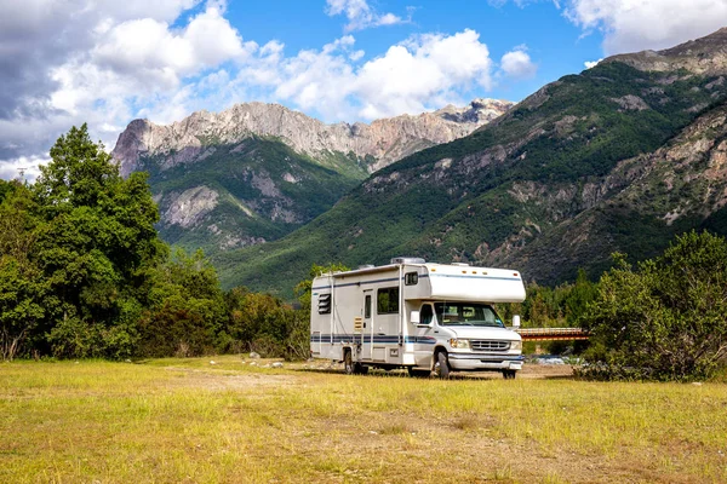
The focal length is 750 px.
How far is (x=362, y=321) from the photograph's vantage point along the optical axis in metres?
24.5

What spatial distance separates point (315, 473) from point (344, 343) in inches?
671

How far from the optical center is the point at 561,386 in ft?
61.3

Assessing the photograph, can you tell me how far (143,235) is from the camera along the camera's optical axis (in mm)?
37688

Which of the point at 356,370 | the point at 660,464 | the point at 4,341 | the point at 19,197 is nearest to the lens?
the point at 660,464

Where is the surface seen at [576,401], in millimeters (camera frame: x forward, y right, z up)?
(14562, 4135, -3098)

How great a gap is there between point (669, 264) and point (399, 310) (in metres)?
8.58

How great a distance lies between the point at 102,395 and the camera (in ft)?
53.5

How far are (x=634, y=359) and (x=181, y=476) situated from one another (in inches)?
618

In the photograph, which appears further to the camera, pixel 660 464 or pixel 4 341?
pixel 4 341

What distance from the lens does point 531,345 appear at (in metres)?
59.2

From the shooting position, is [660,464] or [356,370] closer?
[660,464]

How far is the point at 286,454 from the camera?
373 inches

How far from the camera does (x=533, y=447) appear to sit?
1003cm

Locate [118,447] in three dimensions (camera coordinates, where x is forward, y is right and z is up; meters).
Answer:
(9.82, -3.22, -2.69)

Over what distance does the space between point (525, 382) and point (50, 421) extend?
40.6ft

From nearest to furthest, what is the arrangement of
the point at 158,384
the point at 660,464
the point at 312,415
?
the point at 660,464 → the point at 312,415 → the point at 158,384

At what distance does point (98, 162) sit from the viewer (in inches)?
1495

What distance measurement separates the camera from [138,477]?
813cm

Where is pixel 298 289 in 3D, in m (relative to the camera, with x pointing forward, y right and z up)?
(53.97, -4.67, -3.45)

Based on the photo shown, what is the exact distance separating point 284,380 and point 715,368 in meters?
11.8

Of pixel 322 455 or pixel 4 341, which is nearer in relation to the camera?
pixel 322 455

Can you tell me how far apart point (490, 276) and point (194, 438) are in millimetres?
13431
